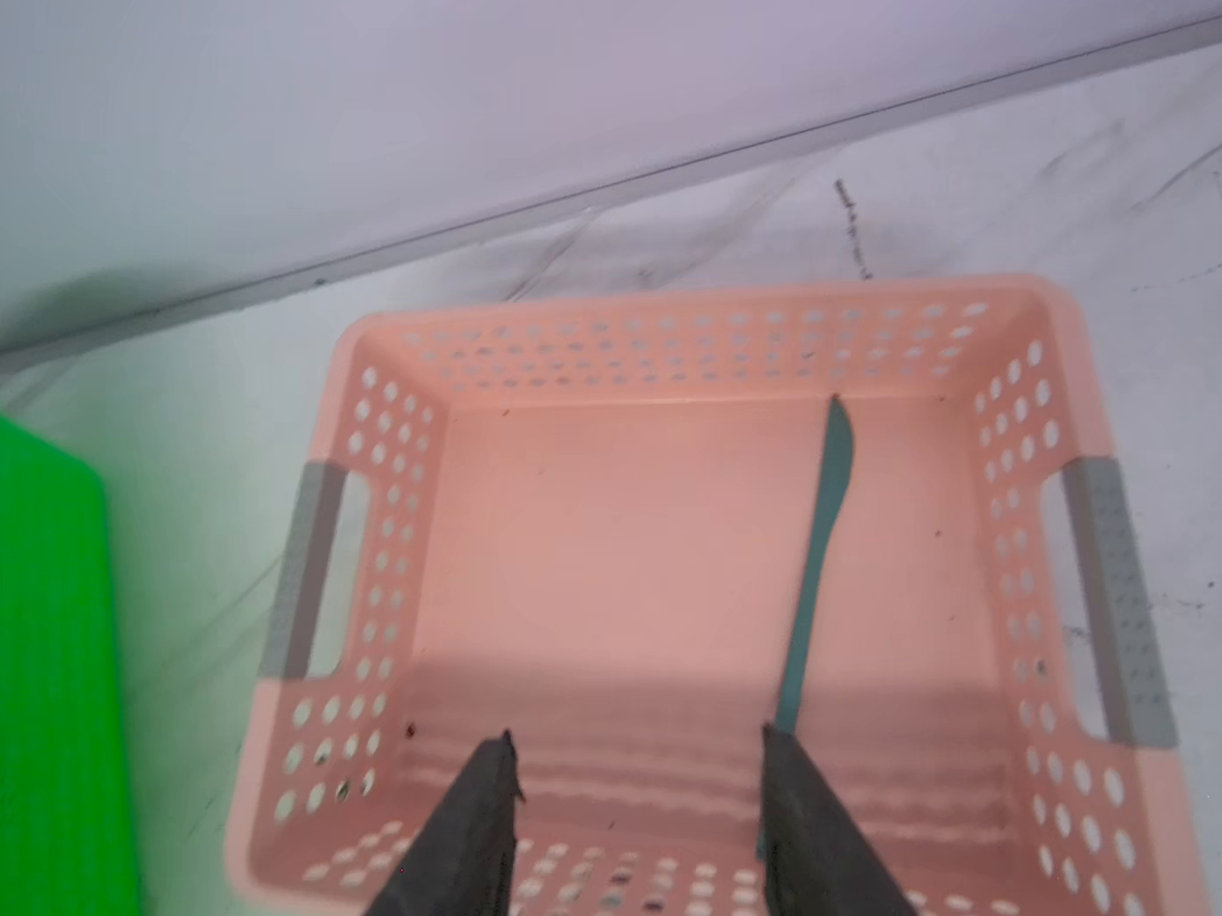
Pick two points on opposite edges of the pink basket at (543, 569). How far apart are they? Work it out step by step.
True size ≈ 29.4 cm
Edge pixels: (271, 630), (1148, 622)
Size in pixels = √((1148 - 271)² + (630 - 622)²) = 877 px
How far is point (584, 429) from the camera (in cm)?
31.4
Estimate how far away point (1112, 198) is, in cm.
30.4
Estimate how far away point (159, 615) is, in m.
0.326
